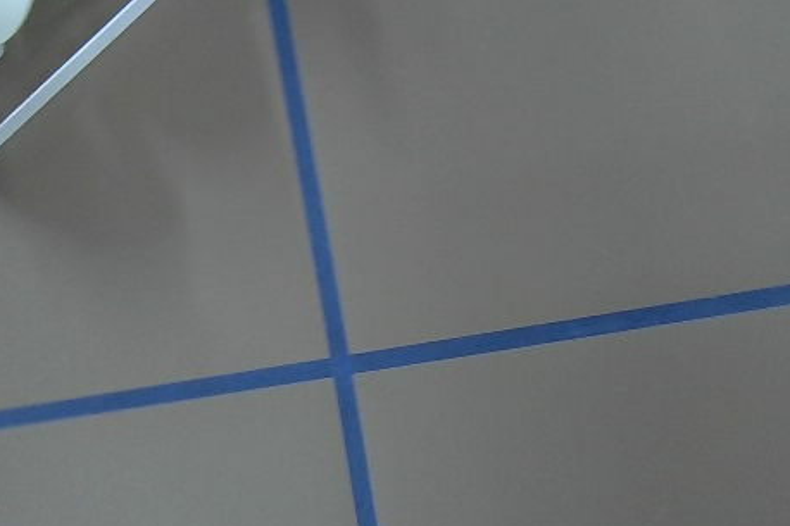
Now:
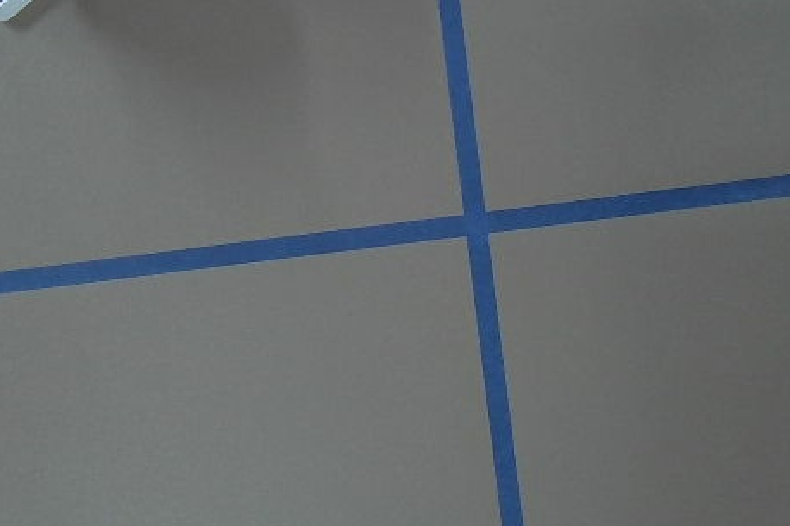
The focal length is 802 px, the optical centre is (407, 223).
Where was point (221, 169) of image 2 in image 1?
[118, 326]
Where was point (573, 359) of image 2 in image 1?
[434, 486]
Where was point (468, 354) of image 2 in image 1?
[339, 484]
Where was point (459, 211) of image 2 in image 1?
[326, 355]
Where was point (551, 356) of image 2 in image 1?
[413, 483]
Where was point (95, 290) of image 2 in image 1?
[15, 436]
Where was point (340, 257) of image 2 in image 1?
[224, 400]
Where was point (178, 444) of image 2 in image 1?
out of view
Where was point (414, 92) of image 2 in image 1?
[282, 251]
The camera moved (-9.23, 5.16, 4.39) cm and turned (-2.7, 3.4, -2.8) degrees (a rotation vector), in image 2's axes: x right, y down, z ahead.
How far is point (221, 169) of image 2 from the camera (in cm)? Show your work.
Same point in image 1: (118, 326)
Lens distortion: small
With the camera's turn undone = (118, 326) rotated by (2.7, -3.4, 2.8) degrees = (61, 274)
Disparity in x = 61 - 221 = -160 px
Pixels from centre = 61 - 407 = -346 px
Depth = (focal length · move right - pixels from centre · move ahead) / disparity = (802 · (-9.23) - (-346) · 4.39) / (-160) = (-7402.46 - (-1518.94)) / (-160) = -5883.52 / (-160) = 36.8 cm
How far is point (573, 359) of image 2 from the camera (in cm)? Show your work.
Same point in image 1: (434, 486)
Lens distortion: small
With the camera's turn undone = (434, 486) rotated by (2.7, -3.4, 2.8) degrees = (375, 445)
Disparity in x = 375 - 573 = -198 px
Pixels from centre = 375 - 407 = -32 px
Depth = (focal length · move right - pixels from centre · move ahead) / disparity = (802 · (-9.23) - (-32) · 4.39) / (-198) = (-7402.46 - (-140.48)) / (-198) = -7261.98 / (-198) = 36.7 cm
